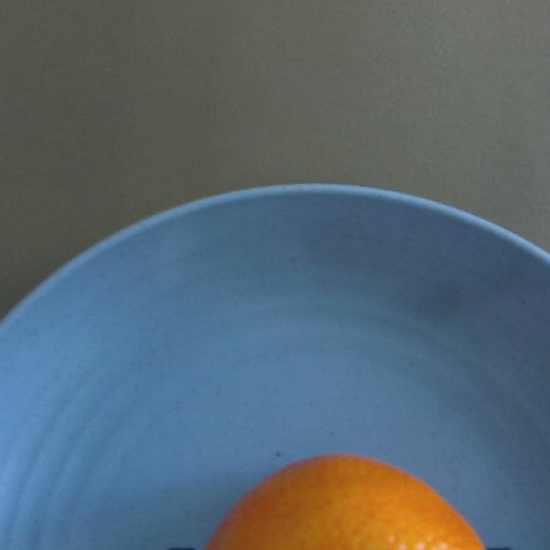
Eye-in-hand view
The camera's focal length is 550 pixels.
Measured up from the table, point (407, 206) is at 3.1 cm.
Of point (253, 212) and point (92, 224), point (92, 224) is lower.
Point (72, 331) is 2.4 cm above the table.
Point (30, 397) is 2.3 cm above the table.
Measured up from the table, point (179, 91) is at 0.0 cm.
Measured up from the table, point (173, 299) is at 1.5 cm.
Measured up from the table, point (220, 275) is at 1.5 cm.
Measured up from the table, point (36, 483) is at 1.6 cm.
